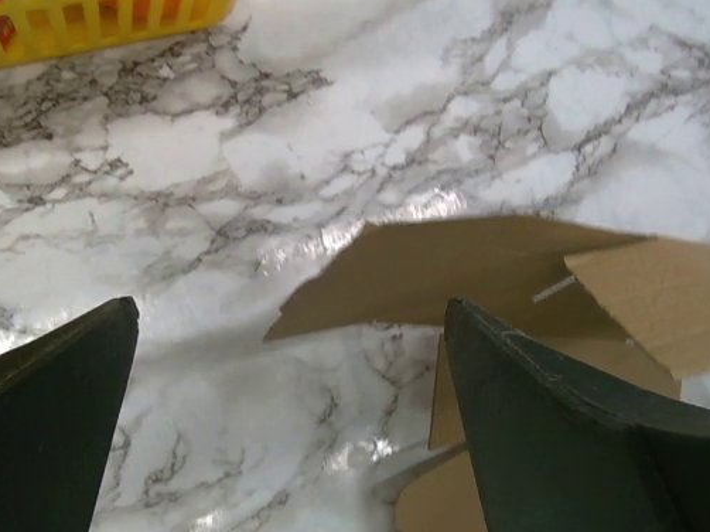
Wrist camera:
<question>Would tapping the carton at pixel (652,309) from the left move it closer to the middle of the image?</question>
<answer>No.</answer>
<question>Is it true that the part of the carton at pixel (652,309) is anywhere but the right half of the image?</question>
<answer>No.</answer>
